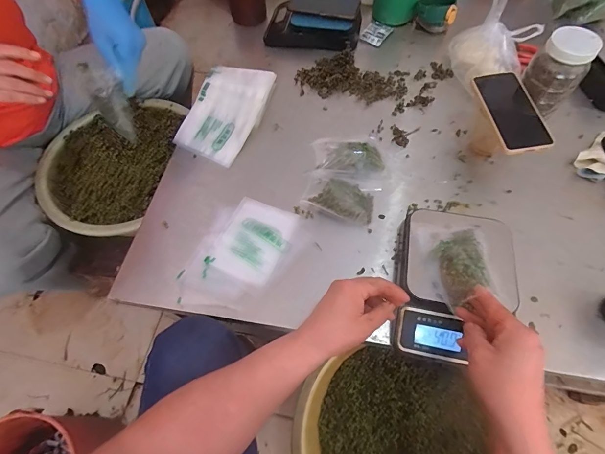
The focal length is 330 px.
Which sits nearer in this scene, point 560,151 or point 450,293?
point 450,293

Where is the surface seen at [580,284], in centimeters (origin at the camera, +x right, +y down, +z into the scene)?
(41.9, 8.7, 49.7)

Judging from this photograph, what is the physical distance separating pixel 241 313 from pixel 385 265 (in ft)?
0.78

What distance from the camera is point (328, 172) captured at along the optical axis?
581mm

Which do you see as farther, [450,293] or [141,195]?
[141,195]

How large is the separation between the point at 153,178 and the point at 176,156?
0.09 m

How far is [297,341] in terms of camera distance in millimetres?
360

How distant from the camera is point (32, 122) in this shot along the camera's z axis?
754 millimetres

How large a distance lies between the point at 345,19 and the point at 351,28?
2.4 cm

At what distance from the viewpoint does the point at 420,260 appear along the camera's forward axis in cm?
46.3

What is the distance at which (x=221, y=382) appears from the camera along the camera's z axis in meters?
0.35

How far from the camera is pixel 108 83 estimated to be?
571 millimetres

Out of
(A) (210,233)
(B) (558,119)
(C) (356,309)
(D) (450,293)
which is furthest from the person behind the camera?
(B) (558,119)

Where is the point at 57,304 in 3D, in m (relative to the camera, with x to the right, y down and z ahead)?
(-0.770, 0.242, 1.036)

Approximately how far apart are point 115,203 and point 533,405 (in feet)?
2.50

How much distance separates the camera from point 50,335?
1.05 m

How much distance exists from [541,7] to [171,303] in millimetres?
1152

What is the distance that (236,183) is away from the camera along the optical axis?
0.63m

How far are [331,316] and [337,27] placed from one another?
711 mm

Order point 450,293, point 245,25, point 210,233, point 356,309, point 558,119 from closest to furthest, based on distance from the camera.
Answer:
point 356,309, point 450,293, point 210,233, point 558,119, point 245,25

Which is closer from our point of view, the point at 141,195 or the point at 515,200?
the point at 515,200

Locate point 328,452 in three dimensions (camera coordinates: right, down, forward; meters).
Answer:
(0.044, 0.383, 0.559)

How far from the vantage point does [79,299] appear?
103.8 centimetres
